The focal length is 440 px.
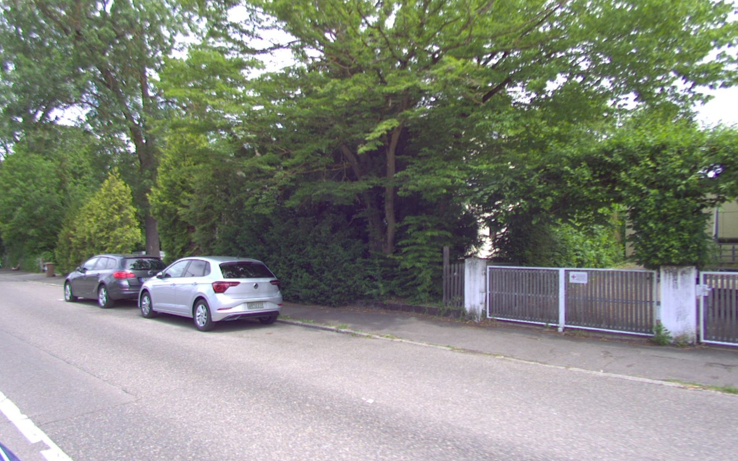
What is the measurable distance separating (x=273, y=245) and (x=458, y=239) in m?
5.54

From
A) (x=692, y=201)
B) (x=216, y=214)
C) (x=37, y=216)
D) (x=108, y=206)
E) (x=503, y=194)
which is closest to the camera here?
(x=692, y=201)

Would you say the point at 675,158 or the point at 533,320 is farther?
the point at 533,320

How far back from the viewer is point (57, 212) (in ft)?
114

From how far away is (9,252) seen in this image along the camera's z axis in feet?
135

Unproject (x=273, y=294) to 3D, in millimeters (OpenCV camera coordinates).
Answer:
(-1977, 1295, 9110)

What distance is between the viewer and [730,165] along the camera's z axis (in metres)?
6.93

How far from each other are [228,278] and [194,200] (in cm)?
980

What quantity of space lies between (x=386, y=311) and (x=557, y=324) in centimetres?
381

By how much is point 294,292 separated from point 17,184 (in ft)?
111

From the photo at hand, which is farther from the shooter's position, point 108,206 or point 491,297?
point 108,206

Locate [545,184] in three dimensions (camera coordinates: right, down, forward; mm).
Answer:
(3180, -810, 8097)

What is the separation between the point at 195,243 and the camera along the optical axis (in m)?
16.3

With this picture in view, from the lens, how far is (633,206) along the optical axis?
8.18 meters

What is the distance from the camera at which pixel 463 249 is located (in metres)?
13.1

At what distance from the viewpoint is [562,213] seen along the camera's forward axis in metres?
8.29

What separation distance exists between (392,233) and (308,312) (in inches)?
115

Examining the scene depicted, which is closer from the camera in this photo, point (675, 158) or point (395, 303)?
point (675, 158)

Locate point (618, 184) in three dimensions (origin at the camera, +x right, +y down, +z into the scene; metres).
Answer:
(4.47, -0.80, 8.07)

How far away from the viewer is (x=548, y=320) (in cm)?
850

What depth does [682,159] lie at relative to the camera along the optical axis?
6.77m

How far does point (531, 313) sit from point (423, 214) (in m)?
3.25

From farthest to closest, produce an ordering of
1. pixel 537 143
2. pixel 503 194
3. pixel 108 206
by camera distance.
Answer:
pixel 108 206 → pixel 537 143 → pixel 503 194
